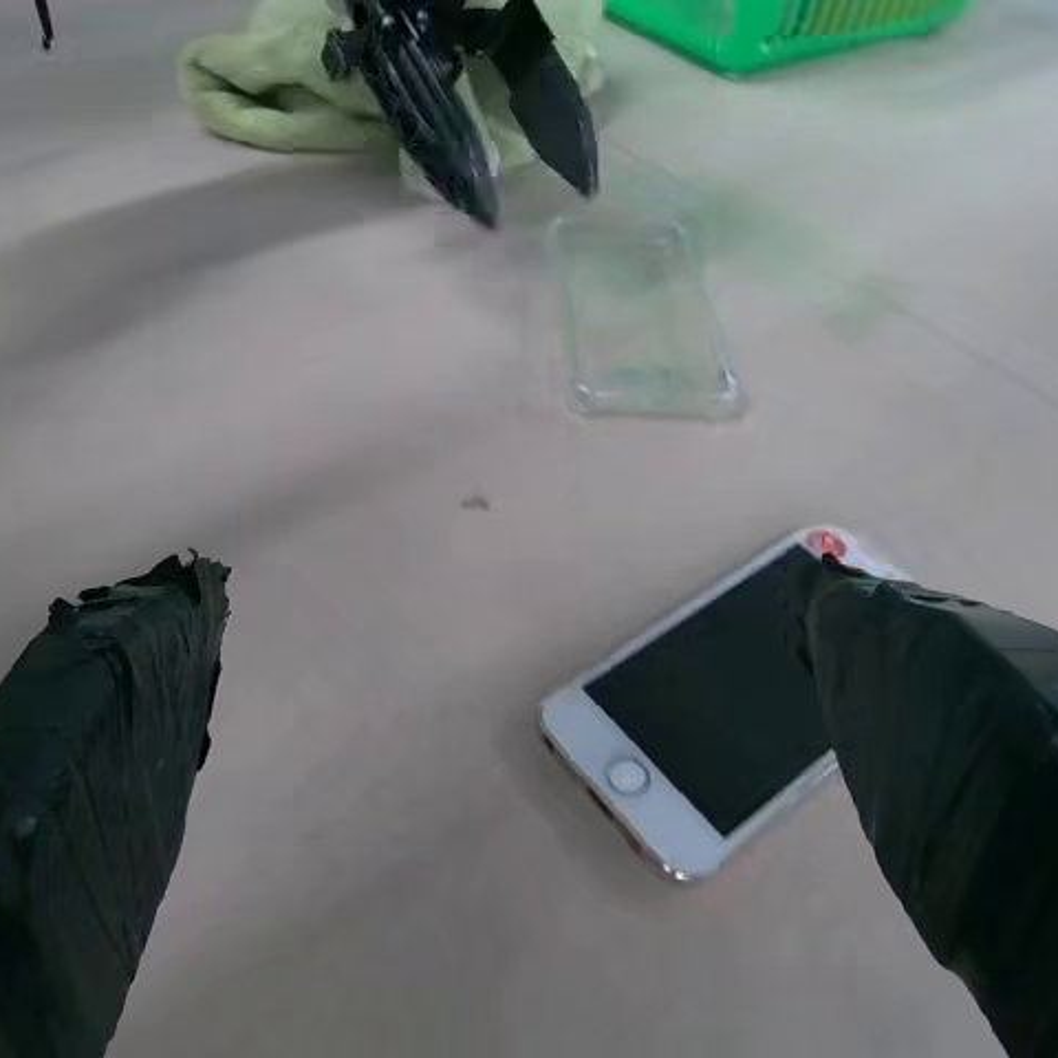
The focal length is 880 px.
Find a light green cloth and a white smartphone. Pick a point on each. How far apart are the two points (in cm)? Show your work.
Light green cloth: at (261, 89), depth ≈ 38.5 cm
White smartphone: at (691, 732), depth ≈ 20.7 cm
Offset across the image ≈ 27.8 cm
Depth offset = 38.5 − 20.7 = 17.8 cm
Total distance = √(offset across the image² + depth offset²) = √(27.8² + 17.8²) = 33.0 cm
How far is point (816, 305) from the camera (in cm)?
33.0
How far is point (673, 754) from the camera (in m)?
0.203
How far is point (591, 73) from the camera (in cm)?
45.5
